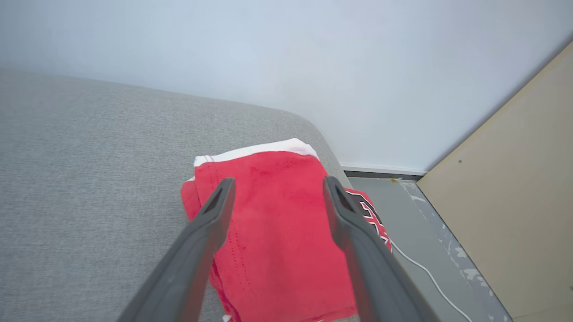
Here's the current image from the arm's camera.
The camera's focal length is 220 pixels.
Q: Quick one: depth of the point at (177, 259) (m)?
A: 0.066 m, roughly.
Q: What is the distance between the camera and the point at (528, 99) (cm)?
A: The point at (528, 99) sits about 67.9 cm away.
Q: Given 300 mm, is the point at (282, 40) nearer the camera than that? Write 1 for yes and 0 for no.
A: 0
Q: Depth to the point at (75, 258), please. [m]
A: 0.158 m from the camera.
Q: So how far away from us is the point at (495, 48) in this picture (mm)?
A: Approximately 583 mm.
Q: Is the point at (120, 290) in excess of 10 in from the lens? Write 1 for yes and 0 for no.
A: 0
